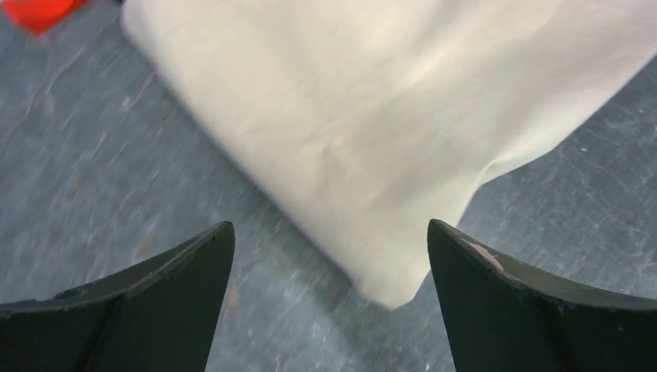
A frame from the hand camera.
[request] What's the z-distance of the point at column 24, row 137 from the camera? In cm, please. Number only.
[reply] 32.3
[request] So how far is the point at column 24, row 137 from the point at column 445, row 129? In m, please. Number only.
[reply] 0.394
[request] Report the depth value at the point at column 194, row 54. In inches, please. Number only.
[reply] 10.4
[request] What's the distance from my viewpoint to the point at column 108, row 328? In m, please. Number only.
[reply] 0.066
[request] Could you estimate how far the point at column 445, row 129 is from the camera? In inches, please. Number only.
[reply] 10.6
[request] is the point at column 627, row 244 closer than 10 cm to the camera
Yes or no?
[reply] No.
